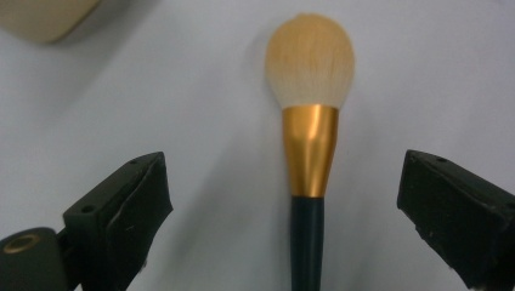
Query: How much length does the gold ferrule near (310, 120) have?
Result: Around 4.4 cm long.
Query: width of the gold ferrule near (310, 120)?
Result: Best guess: 2.4 cm.
Query: camera to the gold ferrule near (310, 120) distance pls
Result: It's about 12.9 cm away.
